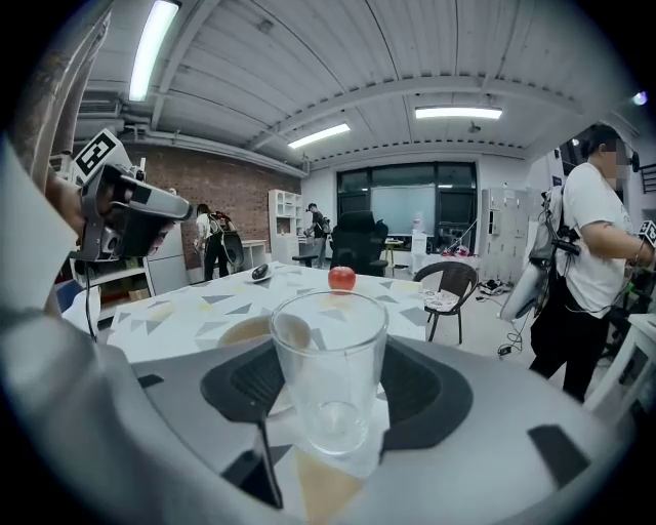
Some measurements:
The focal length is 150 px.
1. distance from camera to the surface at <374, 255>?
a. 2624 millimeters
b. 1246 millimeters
b
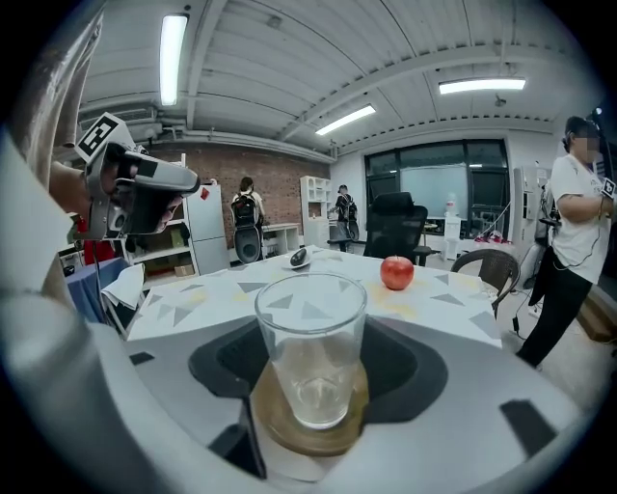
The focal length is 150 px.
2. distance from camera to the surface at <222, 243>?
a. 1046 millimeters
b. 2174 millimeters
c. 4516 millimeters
b
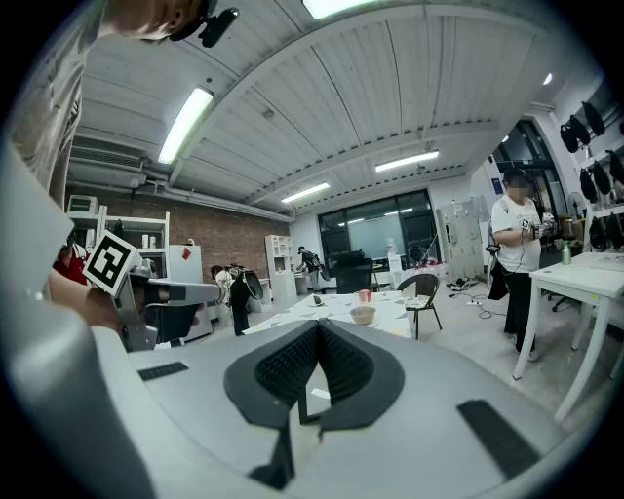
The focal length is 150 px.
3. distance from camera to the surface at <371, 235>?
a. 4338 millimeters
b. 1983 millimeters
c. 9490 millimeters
a
